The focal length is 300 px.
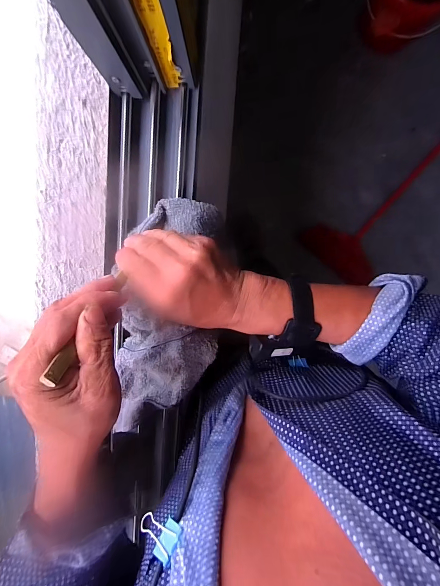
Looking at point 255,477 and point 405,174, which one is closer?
point 255,477

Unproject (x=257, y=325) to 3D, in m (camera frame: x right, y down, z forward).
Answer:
(0.037, 0.033, 0.298)

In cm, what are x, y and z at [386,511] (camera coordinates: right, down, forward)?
(9.9, 13.0, 17.8)

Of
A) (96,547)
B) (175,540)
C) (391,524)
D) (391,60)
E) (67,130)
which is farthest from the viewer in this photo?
(391,60)

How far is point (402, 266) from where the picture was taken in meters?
1.651

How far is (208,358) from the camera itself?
375mm

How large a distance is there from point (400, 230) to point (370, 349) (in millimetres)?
1624

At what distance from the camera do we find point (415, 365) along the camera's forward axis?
0.275 metres

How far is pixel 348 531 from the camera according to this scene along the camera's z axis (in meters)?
0.173

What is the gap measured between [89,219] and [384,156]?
4.610ft

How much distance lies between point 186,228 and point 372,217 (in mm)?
1289

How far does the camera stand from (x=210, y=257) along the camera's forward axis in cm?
27.1

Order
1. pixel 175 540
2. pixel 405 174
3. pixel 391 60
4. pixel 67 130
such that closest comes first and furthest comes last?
pixel 175 540
pixel 67 130
pixel 391 60
pixel 405 174

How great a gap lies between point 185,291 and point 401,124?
4.933 feet

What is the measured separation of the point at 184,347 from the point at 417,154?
5.060ft

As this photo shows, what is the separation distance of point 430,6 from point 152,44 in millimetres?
1386

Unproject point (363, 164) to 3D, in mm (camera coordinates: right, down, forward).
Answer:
(642, -573, 1337)

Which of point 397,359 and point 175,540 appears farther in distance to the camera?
point 397,359

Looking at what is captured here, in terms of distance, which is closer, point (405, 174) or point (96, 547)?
point (96, 547)

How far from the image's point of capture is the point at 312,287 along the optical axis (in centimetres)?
30.5

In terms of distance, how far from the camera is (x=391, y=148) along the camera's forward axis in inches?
52.02

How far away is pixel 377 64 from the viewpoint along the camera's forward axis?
1242 mm

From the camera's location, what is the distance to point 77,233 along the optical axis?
1.283 ft
